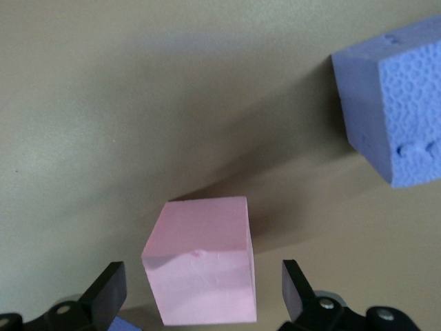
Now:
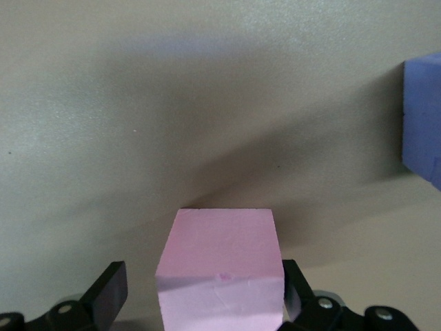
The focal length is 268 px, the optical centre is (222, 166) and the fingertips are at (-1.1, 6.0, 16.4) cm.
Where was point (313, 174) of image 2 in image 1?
[275, 159]
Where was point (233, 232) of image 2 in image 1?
[209, 218]
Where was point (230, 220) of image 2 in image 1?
[208, 208]
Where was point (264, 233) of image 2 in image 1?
[236, 216]
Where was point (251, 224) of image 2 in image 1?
[226, 210]
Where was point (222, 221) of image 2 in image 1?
[201, 209]
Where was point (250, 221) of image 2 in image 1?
[225, 207]
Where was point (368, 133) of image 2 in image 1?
[315, 118]
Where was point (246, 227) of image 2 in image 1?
[221, 212]
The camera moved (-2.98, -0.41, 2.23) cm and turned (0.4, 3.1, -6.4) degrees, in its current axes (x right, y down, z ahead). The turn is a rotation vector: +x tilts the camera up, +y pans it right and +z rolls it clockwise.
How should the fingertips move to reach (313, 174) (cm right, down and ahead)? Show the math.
Same point in image 1: (275, 159)
Lens distortion: small
Corrected for the turn = (275, 159) rotated by (-0.4, -3.1, 6.4) degrees = (260, 166)
Disparity in x = 260 − 313 = -53 px
Pixels from centre = 260 − 222 = 38 px
Depth = (focal length × move right − pixels from centre × move ahead) ÷ disparity = (268 × (-2.98) − 38 × 2.23) ÷ (-53) = (-798.64 − 84.74) ÷ (-53) = -883.38 ÷ (-53) = 16.7 cm
Right of the camera = (x − centre x) × depth ÷ focal length = (313 − 222) × 16.7 ÷ 268 = 5.7 cm
Down from the camera = (y − centre y) × depth ÷ focal length = (174 − 166) × 16.7 ÷ 268 = 0.5 cm
Offset = (right, down, depth) − fingertips = (5.7, 0.5, 16.7) − (-1.1, 6.0, 16.4) = (6.8, -5.5, 0.3) cm
Between the fingers? no
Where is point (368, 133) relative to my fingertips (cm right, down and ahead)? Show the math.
Same point in image 1: (315, 118)
Lens distortion: small
Corrected for the turn = (315, 118) rotated by (-0.4, -3.1, 6.4) degrees = (304, 130)
Disparity in x = 304 − 368 = -64 px
Pixels from centre = 304 − 222 = 82 px
Depth = (focal length × move right − pixels from centre × move ahead) ÷ disparity = (268 × (-2.98) − 82 × 2.23) ÷ (-64) = (-798.64 − 182.86) ÷ (-64) = -981.5 ÷ (-64) = 15.3 cm
Right of the camera ≈ 8.5 cm
Down from the camera ≈ -1.9 cm
Offset = (right, down, depth) − fingertips = (8.5, -1.9, 15.3) − (-1.1, 6.0, 16.4) = (9.6, -7.9, -1.1) cm
Between the fingers? no
